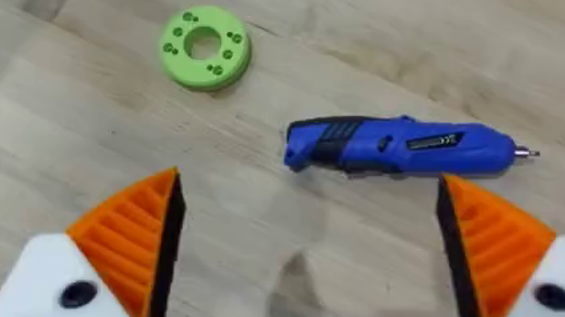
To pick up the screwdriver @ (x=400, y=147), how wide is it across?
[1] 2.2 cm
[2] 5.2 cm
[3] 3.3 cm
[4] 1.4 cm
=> 2
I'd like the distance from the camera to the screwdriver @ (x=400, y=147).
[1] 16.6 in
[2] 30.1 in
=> 1
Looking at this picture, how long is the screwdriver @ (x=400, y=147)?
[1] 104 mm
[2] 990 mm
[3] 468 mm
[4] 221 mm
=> 4
